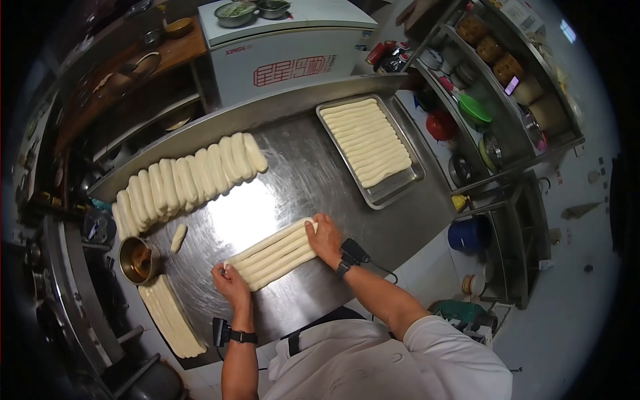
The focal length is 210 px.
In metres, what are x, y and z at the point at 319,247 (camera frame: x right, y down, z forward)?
(0.015, 0.103, 0.497)

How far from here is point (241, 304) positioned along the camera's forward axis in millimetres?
394

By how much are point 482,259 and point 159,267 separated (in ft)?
7.881

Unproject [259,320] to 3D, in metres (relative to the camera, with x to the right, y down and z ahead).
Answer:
(-0.158, 0.338, 0.515)

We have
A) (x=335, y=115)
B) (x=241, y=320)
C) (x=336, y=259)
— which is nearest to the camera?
(x=241, y=320)

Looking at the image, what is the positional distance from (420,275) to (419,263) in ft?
0.444

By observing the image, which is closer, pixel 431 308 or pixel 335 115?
pixel 335 115

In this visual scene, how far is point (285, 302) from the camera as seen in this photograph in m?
0.527

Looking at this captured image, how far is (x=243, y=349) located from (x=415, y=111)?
2.093m

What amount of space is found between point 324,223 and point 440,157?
1.624m

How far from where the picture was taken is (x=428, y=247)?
1.653 meters

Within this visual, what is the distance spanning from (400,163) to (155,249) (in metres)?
0.836

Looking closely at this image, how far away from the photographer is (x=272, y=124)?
23.89 inches

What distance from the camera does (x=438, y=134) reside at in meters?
1.619

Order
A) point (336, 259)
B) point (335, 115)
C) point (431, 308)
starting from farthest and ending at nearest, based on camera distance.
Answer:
point (431, 308), point (335, 115), point (336, 259)

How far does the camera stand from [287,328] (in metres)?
0.514

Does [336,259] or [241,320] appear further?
[336,259]

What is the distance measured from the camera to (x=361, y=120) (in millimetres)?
671

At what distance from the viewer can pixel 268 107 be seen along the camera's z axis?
0.542 meters

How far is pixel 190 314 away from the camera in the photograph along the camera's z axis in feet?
1.485

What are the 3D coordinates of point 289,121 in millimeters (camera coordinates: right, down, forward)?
(-78, -273, 626)

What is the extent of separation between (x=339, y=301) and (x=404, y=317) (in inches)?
10.14
